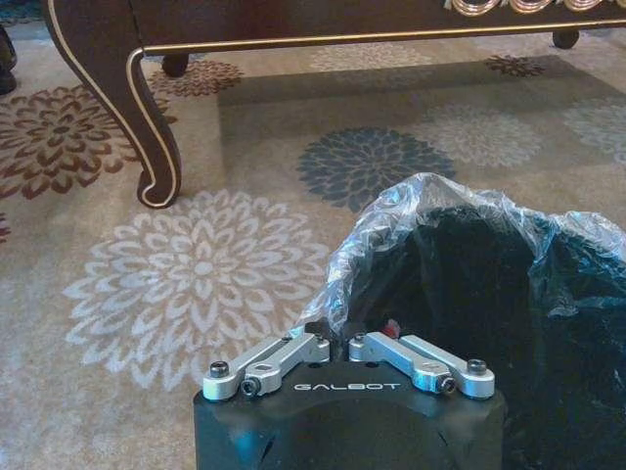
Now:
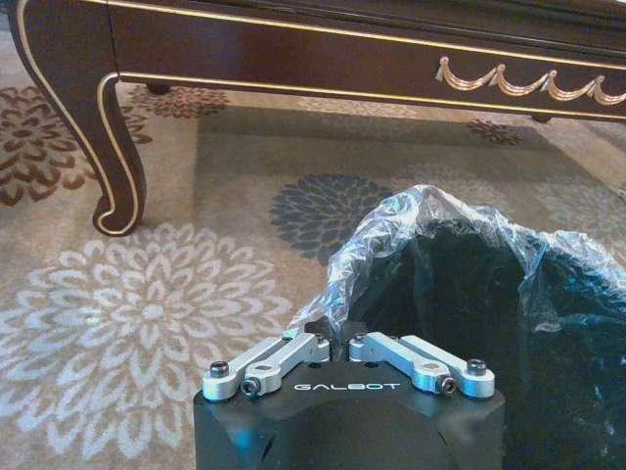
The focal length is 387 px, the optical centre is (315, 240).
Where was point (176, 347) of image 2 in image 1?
[229, 295]
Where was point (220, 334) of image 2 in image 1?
[267, 281]
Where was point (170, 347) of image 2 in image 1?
[224, 296]
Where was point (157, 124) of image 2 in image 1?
[180, 104]
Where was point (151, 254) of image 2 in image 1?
[193, 219]
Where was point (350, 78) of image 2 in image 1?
[359, 21]
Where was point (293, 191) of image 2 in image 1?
[317, 148]
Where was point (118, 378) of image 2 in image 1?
[183, 325]
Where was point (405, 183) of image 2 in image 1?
[426, 127]
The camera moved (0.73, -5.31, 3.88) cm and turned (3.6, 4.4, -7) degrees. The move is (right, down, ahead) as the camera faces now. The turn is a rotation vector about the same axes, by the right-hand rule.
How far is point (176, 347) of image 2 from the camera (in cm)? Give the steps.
Same point in image 1: (229, 295)
Lens distortion: small
With the camera's turn undone = (229, 295) rotated by (-3.6, -4.4, 7) degrees = (188, 308)
Shift in y = 308 - 347 = -39 px
Pixels from centre = 308 - 240 = 68 px
Depth = (focal length * move down - pixels from centre * move ahead) / shift = (387 * (-5.31) - 68 * 3.88) / (-39) = (-2054.97 - 263.84) / (-39) = -2318.81 / (-39) = 59.5 cm
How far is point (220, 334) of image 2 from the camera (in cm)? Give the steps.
Same point in image 1: (267, 281)
Lens distortion: small
With the camera's turn undone = (267, 281) rotated by (-3.6, -4.4, 7) degrees = (230, 298)
Shift in y = 298 - 334 = -36 px
Pixels from centre = 298 - 240 = 58 px
Depth = (focal length * move down - pixels from centre * move ahead) / shift = (387 * (-5.31) - 58 * 3.88) / (-36) = (-2054.97 - 225.04) / (-36) = -2280.01 / (-36) = 63.3 cm
